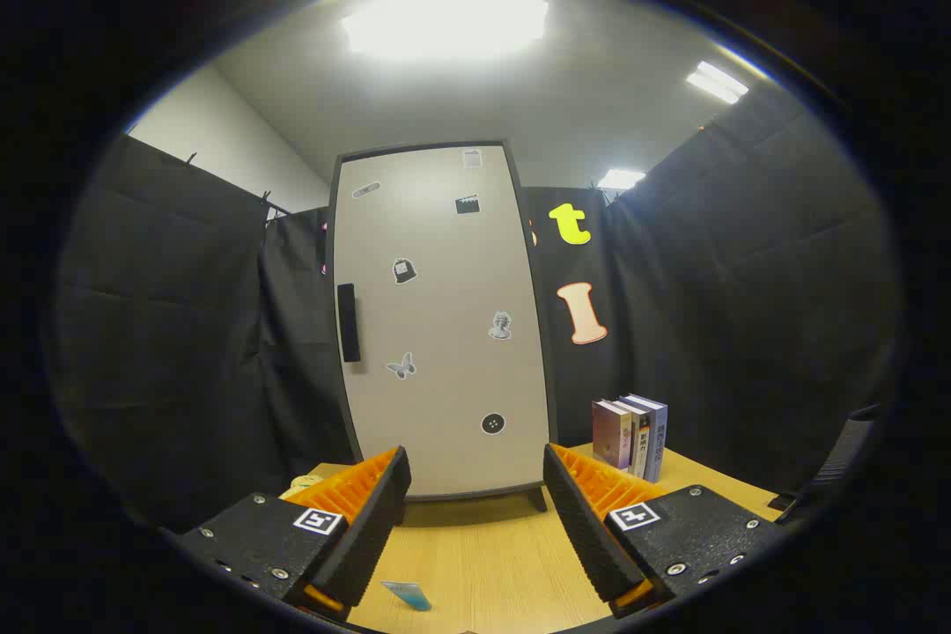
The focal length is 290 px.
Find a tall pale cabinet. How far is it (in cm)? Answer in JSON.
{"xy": [442, 326], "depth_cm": 45.5}
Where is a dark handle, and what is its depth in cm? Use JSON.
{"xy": [348, 323], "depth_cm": 43.5}
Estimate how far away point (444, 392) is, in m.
0.451
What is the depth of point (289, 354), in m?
1.074
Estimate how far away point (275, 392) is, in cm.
104.1
